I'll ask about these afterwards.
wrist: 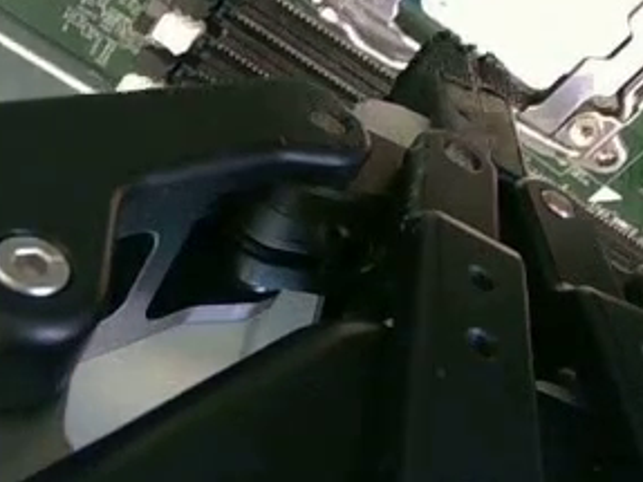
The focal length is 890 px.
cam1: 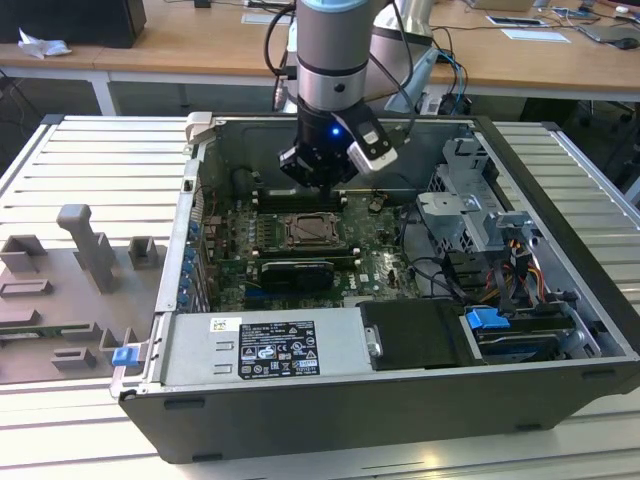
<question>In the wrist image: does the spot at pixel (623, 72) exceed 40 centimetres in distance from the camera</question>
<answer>no</answer>
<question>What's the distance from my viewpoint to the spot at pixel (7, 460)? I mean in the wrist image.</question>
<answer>That's 7.1 centimetres.</answer>
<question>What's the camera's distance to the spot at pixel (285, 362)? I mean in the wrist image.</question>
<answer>8.1 centimetres.</answer>
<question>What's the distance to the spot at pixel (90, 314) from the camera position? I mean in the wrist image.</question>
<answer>Roughly 7.3 centimetres from the viewpoint.</answer>
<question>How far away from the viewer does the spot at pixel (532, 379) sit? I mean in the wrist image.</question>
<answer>About 8.2 centimetres from the camera.</answer>
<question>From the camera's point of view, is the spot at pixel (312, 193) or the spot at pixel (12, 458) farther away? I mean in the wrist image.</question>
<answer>Farther: the spot at pixel (312, 193)</answer>
